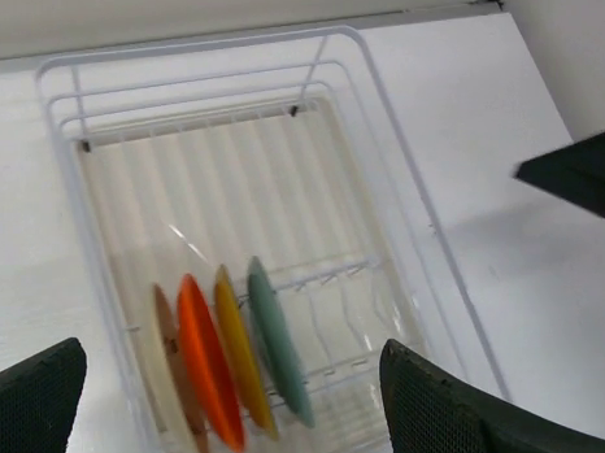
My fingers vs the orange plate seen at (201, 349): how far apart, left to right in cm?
2.7 to the left
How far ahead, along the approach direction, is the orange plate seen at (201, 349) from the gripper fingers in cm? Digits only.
10.5
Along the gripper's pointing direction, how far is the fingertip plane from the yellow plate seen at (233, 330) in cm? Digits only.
12.6
